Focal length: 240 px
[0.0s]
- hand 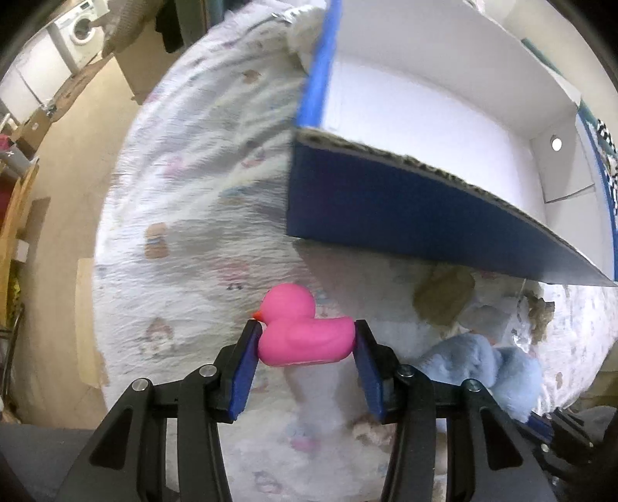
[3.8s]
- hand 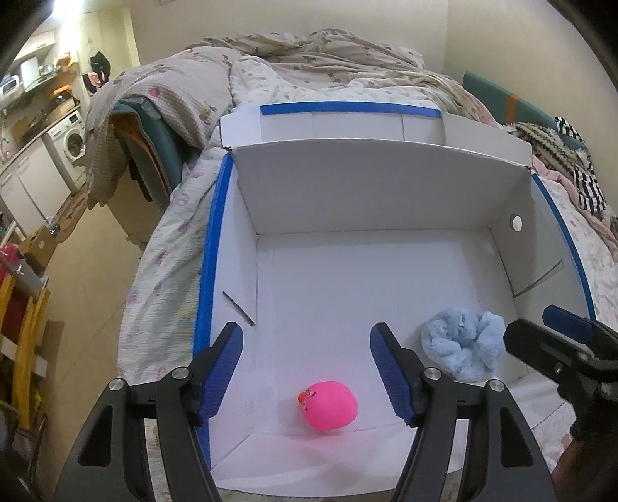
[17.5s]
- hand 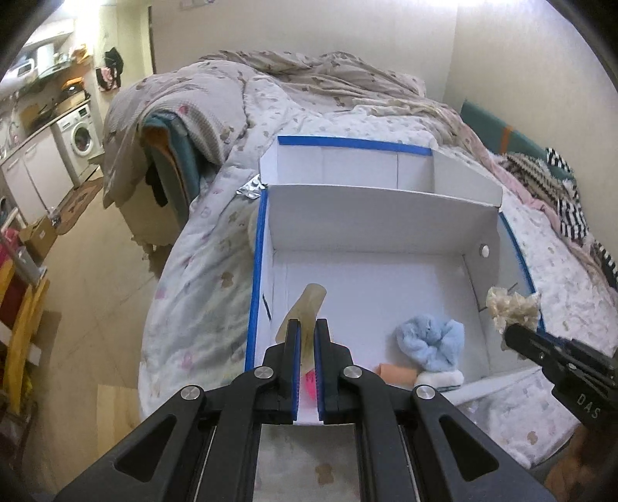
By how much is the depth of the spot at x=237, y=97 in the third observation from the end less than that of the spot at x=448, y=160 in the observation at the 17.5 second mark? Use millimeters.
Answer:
226 mm.
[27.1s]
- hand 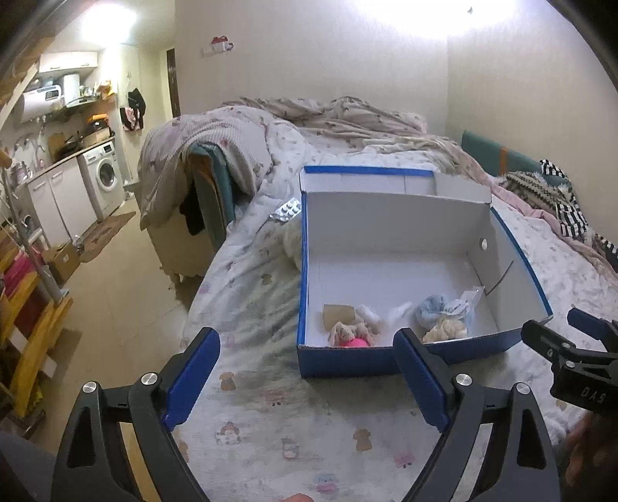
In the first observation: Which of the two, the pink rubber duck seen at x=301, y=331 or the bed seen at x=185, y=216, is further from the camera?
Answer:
The bed.
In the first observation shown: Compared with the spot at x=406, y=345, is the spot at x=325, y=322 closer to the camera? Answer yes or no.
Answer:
Yes.
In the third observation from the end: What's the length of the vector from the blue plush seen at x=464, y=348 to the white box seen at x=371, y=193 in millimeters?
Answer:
About 175 mm.
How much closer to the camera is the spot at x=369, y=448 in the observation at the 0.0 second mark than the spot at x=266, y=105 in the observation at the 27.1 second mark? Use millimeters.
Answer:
1169 mm.
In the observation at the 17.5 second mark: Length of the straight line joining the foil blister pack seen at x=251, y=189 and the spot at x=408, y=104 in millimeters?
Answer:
About 906 mm.
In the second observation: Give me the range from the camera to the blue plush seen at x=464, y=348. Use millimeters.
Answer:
About 178 mm.
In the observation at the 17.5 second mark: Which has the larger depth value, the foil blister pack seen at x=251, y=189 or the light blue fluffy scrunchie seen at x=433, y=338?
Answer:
The foil blister pack.
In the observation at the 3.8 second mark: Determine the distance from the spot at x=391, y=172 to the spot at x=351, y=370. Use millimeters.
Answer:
About 184 mm.
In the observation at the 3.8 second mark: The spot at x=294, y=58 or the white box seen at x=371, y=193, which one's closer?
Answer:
The white box seen at x=371, y=193.
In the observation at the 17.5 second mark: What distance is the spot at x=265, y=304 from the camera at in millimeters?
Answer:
About 233 mm.
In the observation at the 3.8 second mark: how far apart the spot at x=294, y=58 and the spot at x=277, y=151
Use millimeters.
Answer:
About 1266 mm.
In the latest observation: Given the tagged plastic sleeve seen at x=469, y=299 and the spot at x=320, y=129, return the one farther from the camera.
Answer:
The spot at x=320, y=129.
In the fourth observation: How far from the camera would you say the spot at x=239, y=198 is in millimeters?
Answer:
About 658 mm.
